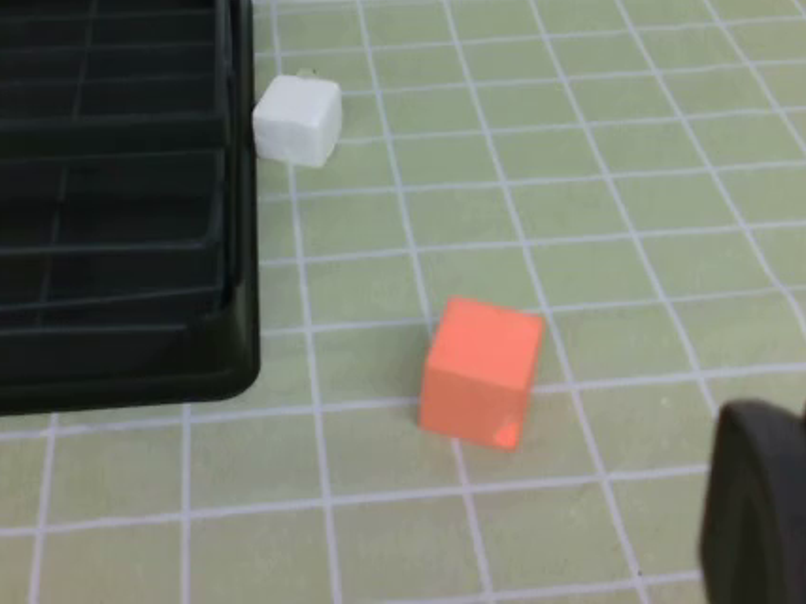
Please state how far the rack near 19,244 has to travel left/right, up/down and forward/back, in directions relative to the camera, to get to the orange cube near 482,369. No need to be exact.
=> 19 centimeters to the right, 4 centimeters down, 8 centimeters back.
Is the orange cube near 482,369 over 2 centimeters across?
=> Yes.
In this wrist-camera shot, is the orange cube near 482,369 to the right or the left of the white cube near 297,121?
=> Right.
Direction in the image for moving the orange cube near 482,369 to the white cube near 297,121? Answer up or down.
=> Up.
